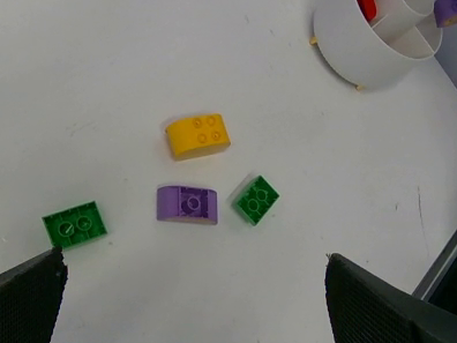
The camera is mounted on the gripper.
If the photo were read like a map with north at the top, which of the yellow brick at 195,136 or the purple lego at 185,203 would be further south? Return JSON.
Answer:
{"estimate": "the purple lego"}
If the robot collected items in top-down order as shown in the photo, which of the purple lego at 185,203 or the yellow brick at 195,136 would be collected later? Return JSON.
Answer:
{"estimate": "the purple lego"}
